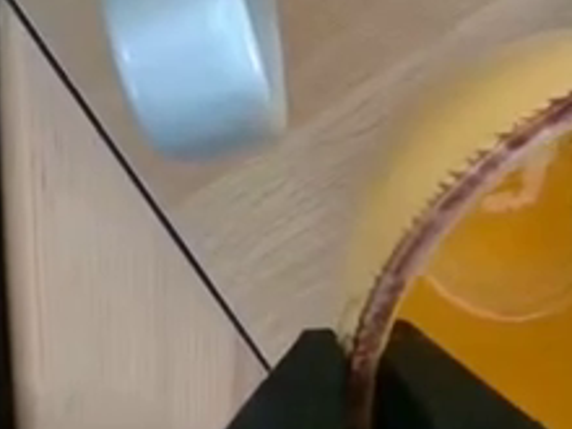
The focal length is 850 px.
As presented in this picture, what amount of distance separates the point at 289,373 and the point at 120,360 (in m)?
0.198

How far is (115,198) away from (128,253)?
0.018 meters

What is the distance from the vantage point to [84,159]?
0.256 metres

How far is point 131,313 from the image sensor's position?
26.8 cm

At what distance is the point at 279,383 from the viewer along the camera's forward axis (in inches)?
3.25

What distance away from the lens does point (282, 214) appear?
0.207 meters

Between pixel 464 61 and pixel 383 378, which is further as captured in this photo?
pixel 464 61

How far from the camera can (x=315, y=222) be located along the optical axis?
0.680ft

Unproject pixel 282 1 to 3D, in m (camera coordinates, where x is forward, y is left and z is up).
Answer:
(0.195, 0.001, 0.049)

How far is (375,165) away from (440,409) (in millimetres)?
130

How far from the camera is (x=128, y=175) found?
9.56 inches

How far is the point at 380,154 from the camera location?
201 millimetres

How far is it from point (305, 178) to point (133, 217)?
76 mm

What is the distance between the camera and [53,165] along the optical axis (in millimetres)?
257

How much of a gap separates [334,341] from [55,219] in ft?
0.604

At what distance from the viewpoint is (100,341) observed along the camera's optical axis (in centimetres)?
27.2

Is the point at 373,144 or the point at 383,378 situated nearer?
the point at 383,378

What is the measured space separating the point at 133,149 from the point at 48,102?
0.186ft

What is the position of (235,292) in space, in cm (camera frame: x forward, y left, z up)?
(21.4, 1.3, -2.0)

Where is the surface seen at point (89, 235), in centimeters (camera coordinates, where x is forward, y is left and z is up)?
(26.2, 6.2, -0.7)
